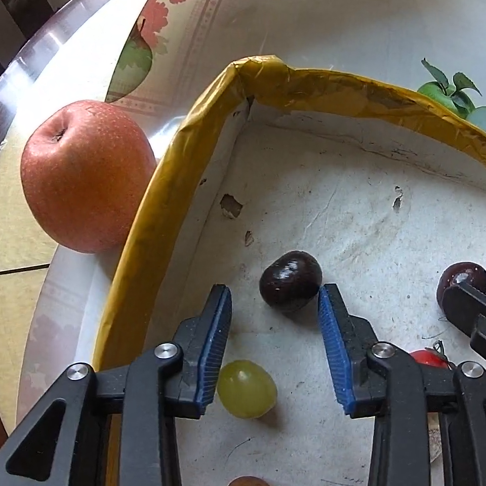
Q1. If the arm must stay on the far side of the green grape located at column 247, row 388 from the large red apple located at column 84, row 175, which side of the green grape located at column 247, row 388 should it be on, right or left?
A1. right

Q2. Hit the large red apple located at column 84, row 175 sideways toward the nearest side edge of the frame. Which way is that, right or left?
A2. left

